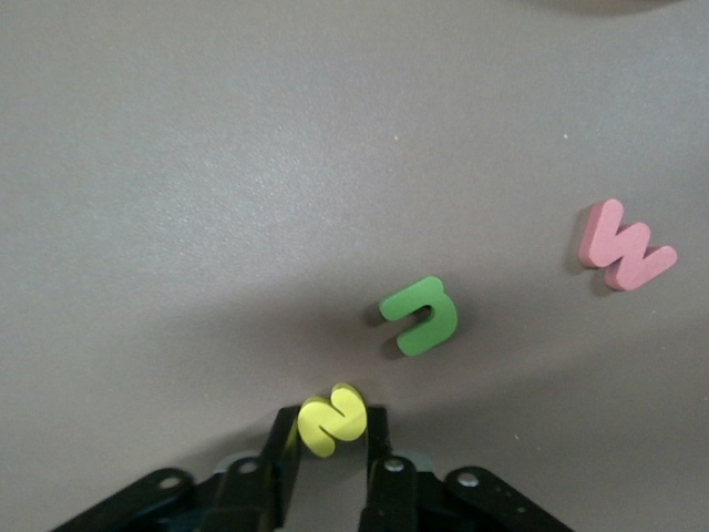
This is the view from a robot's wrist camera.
From where the picture was taken, point column 680, row 133 is about 16.4 cm away.
Between point column 378, row 474 and point column 606, row 425, the nearer to the camera turns out to be point column 378, row 474.
Looking through the camera, point column 64, row 501 is about 15.1 cm away.
The depth of point column 373, row 378 is 15.9 cm.
Relative to the camera, point column 398, row 129 sits at a depth of 15.7 cm.
The picture puts point column 615, row 126 at a depth of 16.2 cm.
The distance separating point column 373, row 378 and point column 615, row 126 is roughly 13.2 cm.
